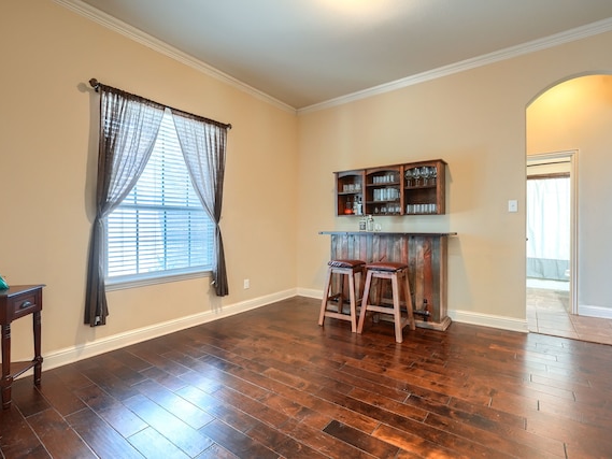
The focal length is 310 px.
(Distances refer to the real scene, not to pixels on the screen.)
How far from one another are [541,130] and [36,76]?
511 cm

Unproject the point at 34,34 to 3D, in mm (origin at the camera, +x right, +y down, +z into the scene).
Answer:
(-1929, -1392, 2320)

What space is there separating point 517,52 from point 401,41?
3.86 ft

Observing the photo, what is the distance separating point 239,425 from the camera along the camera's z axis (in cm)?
166

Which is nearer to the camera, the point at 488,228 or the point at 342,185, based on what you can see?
the point at 488,228

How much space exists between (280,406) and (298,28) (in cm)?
294

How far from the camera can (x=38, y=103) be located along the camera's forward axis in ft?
7.66

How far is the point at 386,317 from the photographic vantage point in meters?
3.44

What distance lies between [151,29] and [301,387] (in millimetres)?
3199

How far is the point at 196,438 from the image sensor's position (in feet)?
5.15

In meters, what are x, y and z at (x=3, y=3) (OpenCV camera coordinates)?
(-2.03, -1.52, 2.20)

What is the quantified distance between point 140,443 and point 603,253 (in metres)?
4.68

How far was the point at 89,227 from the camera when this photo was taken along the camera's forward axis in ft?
8.47

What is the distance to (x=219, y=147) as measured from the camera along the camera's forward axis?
349 cm

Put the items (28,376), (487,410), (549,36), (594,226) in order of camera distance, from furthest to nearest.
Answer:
(594,226), (549,36), (28,376), (487,410)

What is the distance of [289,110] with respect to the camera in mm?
4544

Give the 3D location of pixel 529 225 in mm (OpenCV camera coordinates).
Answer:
(4575, -88, 6126)

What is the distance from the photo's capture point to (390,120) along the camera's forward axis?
378 cm

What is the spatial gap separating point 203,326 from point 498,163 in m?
3.46

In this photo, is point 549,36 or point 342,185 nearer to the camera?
point 549,36

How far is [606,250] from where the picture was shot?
339 cm

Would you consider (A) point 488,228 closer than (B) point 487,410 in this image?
No

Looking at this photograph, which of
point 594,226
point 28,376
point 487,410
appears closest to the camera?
point 487,410
